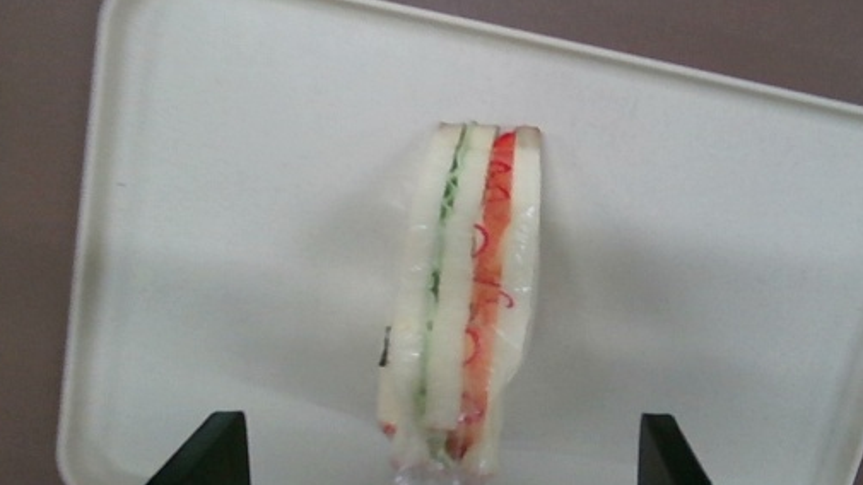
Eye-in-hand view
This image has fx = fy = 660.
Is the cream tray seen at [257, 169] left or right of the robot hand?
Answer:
left
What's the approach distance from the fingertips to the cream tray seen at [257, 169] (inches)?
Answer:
5.9 in
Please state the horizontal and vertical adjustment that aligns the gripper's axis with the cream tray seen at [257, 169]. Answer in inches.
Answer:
3.8 in left; 1.8 in up
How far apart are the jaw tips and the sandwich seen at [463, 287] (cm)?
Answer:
7.2 cm
